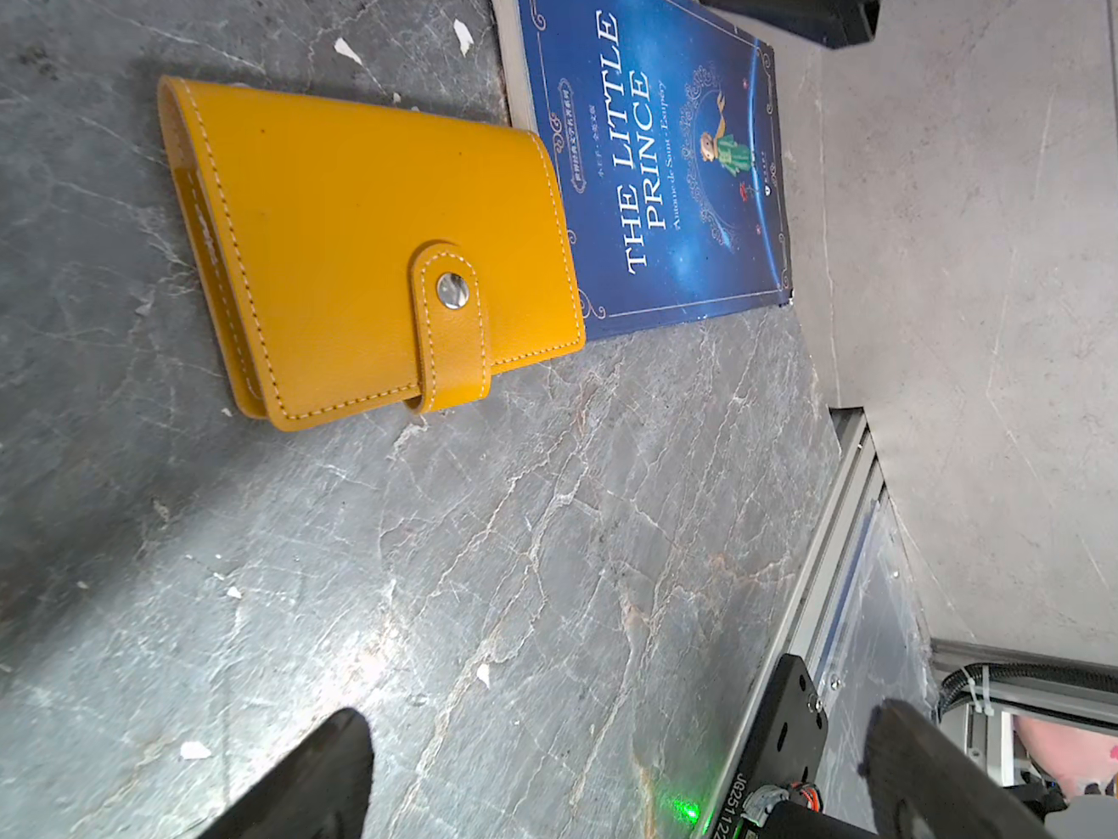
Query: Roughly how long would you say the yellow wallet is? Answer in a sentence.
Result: Judging from the image, the yellow wallet is about 10.8 centimeters long.
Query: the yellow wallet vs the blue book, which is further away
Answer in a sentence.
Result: Comparing the yellow wallet with the blue book, the object at greater depth is the blue book.
